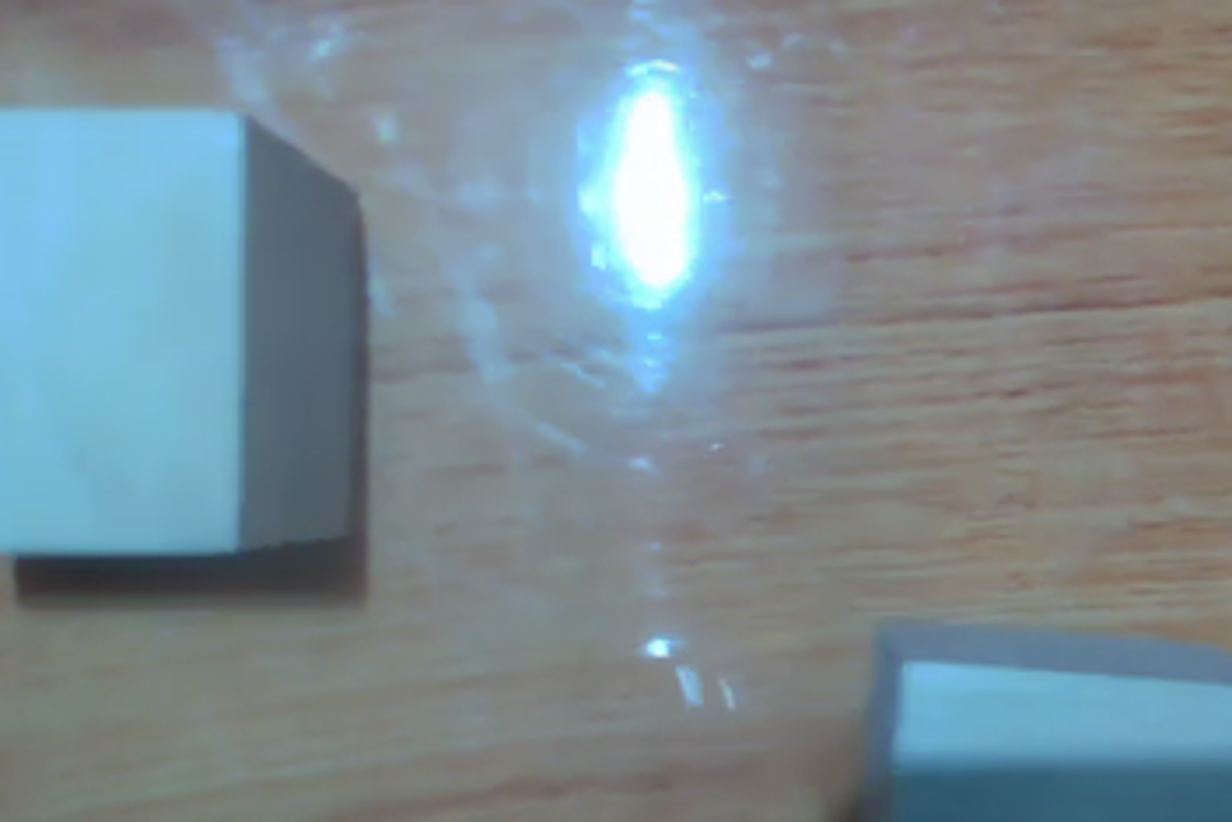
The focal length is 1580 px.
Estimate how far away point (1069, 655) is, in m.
0.247
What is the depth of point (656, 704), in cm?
28.1
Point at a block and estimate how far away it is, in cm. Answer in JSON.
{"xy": [85, 267], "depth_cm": 21.4}
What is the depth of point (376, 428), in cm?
27.6
